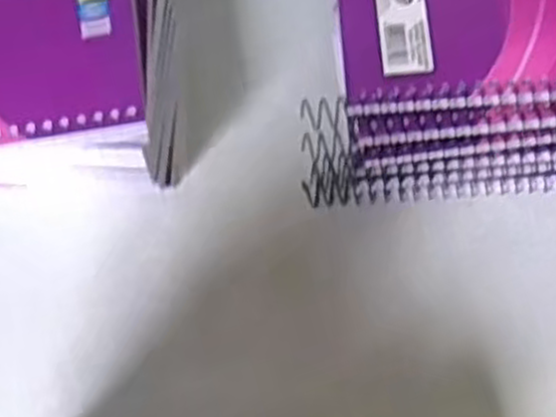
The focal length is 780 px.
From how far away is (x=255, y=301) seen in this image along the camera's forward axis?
1.105ft

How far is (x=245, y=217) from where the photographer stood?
352mm

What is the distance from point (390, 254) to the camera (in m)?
0.336

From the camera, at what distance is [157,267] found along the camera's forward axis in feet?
1.140

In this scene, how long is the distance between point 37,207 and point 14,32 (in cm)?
7.6

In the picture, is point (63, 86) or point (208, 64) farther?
point (208, 64)

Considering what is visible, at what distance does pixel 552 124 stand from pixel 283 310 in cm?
13.4

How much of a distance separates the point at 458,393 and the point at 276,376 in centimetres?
7.6

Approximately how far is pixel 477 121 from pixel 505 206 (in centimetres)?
5.7

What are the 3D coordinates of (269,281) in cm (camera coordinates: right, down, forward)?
(-0.3, 3.2, 33.9)

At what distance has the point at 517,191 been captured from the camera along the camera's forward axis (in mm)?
339

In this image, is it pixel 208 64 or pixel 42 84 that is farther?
pixel 208 64

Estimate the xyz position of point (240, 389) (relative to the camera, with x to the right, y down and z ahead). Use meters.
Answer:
(-0.015, 0.076, 0.325)

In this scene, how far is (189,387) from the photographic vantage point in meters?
0.328

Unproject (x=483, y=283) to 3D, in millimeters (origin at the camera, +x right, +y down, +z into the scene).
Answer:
(89, 32, 327)

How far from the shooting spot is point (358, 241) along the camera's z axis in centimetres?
34.0

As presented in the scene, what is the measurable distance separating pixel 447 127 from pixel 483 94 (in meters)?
0.020

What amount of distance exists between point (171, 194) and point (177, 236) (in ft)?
0.064

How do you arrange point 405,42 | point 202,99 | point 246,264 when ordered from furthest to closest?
point 202,99
point 246,264
point 405,42

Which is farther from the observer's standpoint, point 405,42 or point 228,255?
point 228,255

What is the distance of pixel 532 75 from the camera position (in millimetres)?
292

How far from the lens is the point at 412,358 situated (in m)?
0.320

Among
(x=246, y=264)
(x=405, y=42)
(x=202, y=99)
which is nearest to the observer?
(x=405, y=42)
